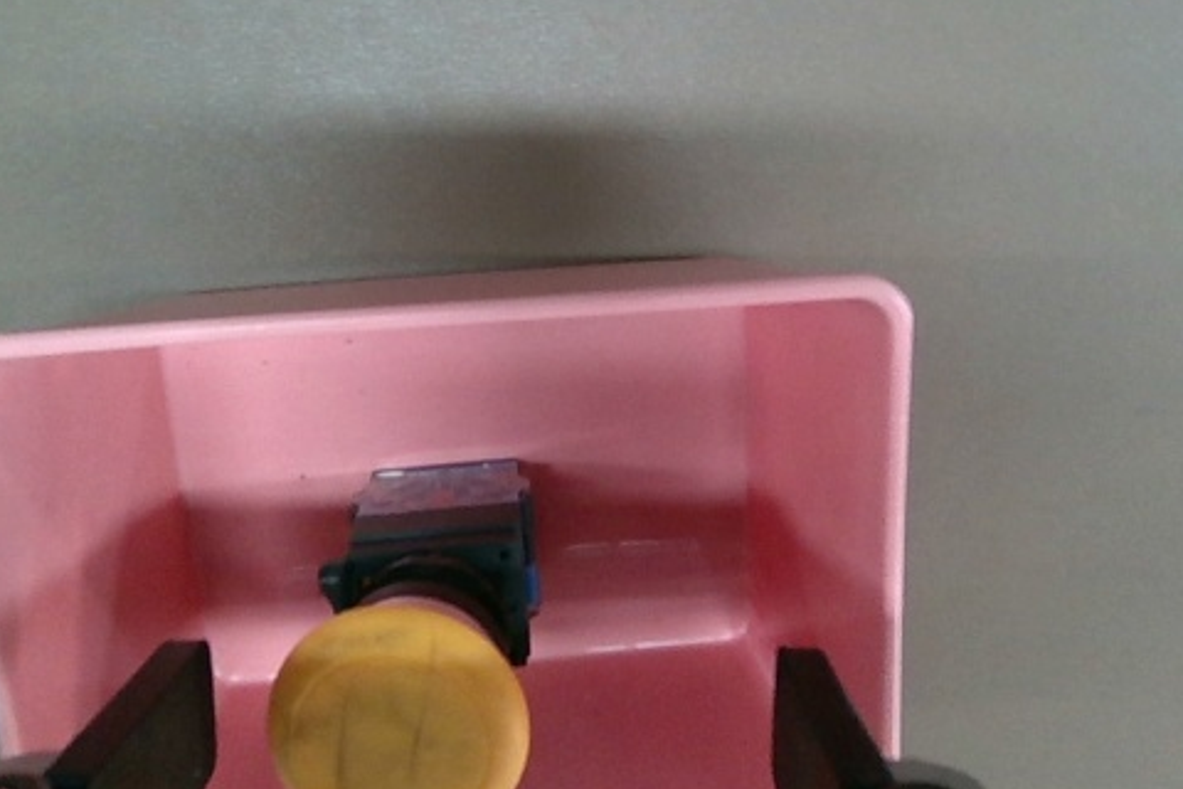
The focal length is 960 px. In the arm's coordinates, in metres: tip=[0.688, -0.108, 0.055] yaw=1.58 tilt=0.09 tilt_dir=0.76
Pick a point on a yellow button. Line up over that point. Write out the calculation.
Yellow button: at (398, 728)
Spot straight below the gripper: (502, 671)
Gap right in the image: about -0.015 m
Gap up in the image: about 0.009 m (measured parallel to the ground, though from here the point appears below the landing spot)
Image right, in the arm's axes = (cos(yaw), sin(yaw)) = (cos(1.58), sin(1.58)) = (-0.009, 1.000)
Image up, in the arm's axes = (-sin(yaw), cos(yaw)) = (-1.000, -0.009)
Move = gap right * image right + gap up * image up = -0.015 * (-0.009, 1.000) + 0.009 * (-1.000, -0.009) = (-0.009, -0.015) m
New position = tip + move = (0.688, -0.108) + (-0.009, -0.015) = (0.679, -0.123) m
Distance to move = sqrt((-0.009)^2 + (-0.015)^2) = 0.017 m
Lined up before the move (within 0.02 m)? 0.017 < 0.02, so yes
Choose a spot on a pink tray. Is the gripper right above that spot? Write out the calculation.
Pink tray: at (43, 469)
Spot straight below the gripper: (502, 671)
Gap right in the image: about -0.074 m
Gap up in the image: about 0.039 m
Image right, in the arm's axes = (cos(yaw), sin(yaw)) = (cos(1.58), sin(1.58)) = (-0.009, 1.000)
Image up, in the arm's axes = (-sin(yaw), cos(yaw)) = (-1.000, -0.009)
Move = gap right * image right + gap up * image up = -0.074 * (-0.009, 1.000) + 0.039 * (-1.000, -0.009) = (-0.038, -0.074) m
New position = tip + move = (0.688, -0.108) + (-0.038, -0.074) = (0.650, -0.182) m
Distance to move = sqrt((-0.038)^2 + (-0.074)^2) = 0.083 m
Lined up (within 0.02 m)? 0.083 >= 0.02, so no
